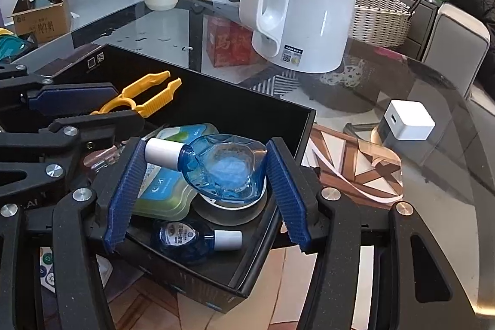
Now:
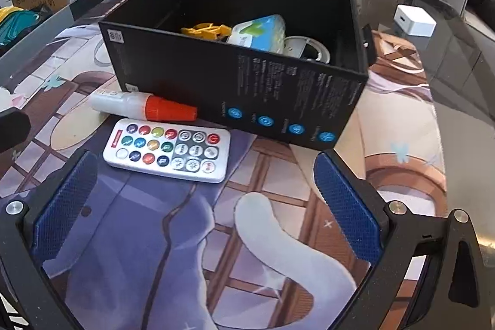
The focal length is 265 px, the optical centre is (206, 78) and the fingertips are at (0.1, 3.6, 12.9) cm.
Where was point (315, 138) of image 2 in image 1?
[201, 301]
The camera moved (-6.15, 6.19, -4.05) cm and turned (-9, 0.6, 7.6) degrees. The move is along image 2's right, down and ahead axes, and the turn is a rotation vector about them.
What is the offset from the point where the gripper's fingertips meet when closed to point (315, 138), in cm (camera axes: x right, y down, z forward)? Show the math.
Match in image 1: (201, 301)
Lens distortion: too large to triangulate
Depth by eye ≈ 16.3 cm
Right of the camera ≈ 7.2 cm
Down from the camera ≈ 4.0 cm
Offset = (right, down, depth) - fingertips = (7.2, 4.0, 16.3) - (0.1, 3.6, 12.9) = (7.1, 0.4, 3.4) cm
Between the fingers? no
